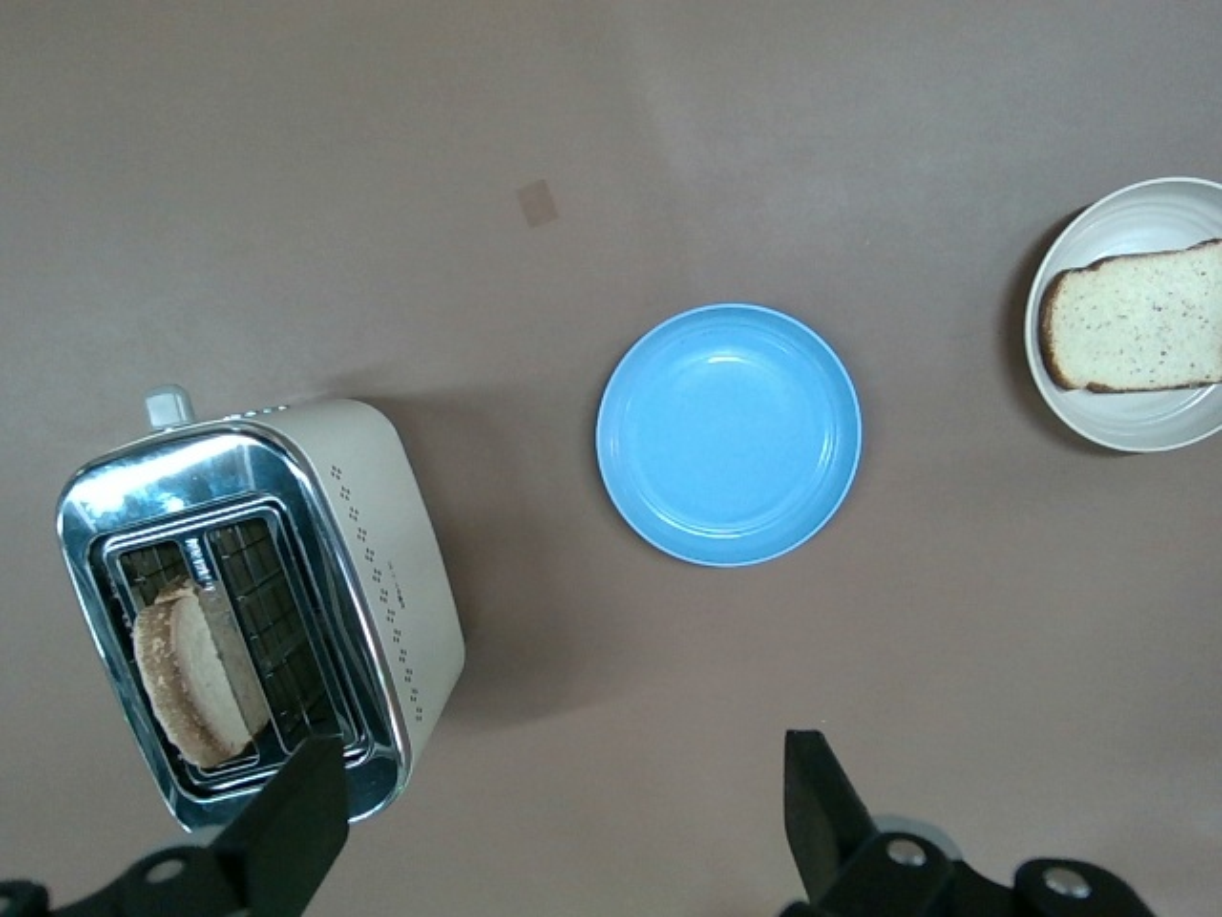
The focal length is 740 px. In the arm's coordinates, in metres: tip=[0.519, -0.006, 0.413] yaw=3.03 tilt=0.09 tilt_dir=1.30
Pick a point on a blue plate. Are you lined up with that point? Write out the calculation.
Blue plate: pixel (728, 415)
Where the gripper would land: (611, 453)
Error right in the image: about 0.089 m
Error up in the image: about 0.026 m
Image right, in the arm's axes = (cos(yaw), sin(yaw)) = (cos(3.03), sin(3.03)) = (-0.994, 0.111)
Image up, in the arm's axes = (-sin(yaw), cos(yaw)) = (-0.111, -0.994)
Move = error right * image right + error up * image up = 0.089 * (-0.994, 0.111) + 0.026 * (-0.111, -0.994) = (-0.091, -0.016) m
Goal = tip + move = (0.519, -0.006) + (-0.091, -0.016) = (0.428, -0.022) m
Distance to move = sqrt((-0.091)^2 + (-0.016)^2) = 0.092 m
Lined up (within 0.02 m)? 0.092 >= 0.02, so no
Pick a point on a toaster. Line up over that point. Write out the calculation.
Toaster: pixel (287, 511)
Where the gripper would land: (611, 453)
Error right in the image: about -0.175 m
Error up in the image: about -0.001 m
Image right, in the arm's axes = (cos(yaw), sin(yaw)) = (cos(3.03), sin(3.03)) = (-0.994, 0.111)
Image up, in the arm's axes = (-sin(yaw), cos(yaw)) = (-0.111, -0.994)
Move = error right * image right + error up * image up = -0.175 * (-0.994, 0.111) + (-0.001) * (-0.111, -0.994) = (0.174, -0.018) m
Goal = tip + move = (0.519, -0.006) + (0.174, -0.018) = (0.693, -0.024) m
Distance to move = sqrt(0.174^2 + (-0.018)^2) = 0.175 m
Lined up already (within 0.02 m)? 0.175 >= 0.02, so no
